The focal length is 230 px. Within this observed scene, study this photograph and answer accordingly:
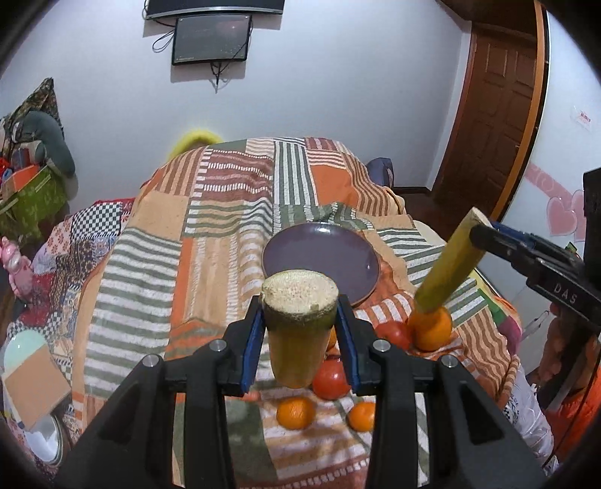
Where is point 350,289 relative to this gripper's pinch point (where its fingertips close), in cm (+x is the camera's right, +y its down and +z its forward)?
(7.4, 3.6, 20.8)

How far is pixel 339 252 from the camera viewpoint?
40.3 centimetres

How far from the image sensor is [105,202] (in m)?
0.588

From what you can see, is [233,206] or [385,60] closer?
[233,206]

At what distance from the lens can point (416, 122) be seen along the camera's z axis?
159.7 cm

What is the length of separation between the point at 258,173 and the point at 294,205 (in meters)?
0.131

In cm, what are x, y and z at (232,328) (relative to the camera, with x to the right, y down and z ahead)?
(-2.8, 3.5, 8.6)

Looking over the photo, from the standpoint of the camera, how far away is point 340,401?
0.196 metres

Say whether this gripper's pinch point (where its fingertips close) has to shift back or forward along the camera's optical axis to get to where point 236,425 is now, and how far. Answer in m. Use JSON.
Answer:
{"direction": "forward", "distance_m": 0.038}

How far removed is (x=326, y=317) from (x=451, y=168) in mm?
2375

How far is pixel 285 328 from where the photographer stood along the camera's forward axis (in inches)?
3.82

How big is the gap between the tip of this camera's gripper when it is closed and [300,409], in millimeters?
131

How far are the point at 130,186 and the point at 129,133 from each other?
1.095 feet

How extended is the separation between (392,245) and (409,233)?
9.1cm

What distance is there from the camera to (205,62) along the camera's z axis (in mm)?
840

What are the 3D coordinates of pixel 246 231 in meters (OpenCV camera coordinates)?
(-0.096, -0.021, 0.399)

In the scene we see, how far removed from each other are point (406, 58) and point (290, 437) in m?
2.032

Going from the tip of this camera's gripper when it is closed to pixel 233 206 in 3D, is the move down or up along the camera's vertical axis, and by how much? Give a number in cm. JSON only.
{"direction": "up", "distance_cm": 11.2}

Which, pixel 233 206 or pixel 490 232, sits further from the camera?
pixel 233 206

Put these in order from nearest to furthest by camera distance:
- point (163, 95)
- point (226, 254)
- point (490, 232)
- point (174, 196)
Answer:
point (490, 232) → point (226, 254) → point (174, 196) → point (163, 95)

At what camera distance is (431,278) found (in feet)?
0.644

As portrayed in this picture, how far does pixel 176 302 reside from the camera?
29.4 cm

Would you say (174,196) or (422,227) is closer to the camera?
(174,196)

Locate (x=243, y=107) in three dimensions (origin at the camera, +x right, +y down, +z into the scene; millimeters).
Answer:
(-330, -771, 1129)

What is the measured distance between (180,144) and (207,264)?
107.1 cm

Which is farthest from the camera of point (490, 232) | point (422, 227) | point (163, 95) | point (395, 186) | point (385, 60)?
point (395, 186)

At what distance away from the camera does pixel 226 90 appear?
3.368 feet
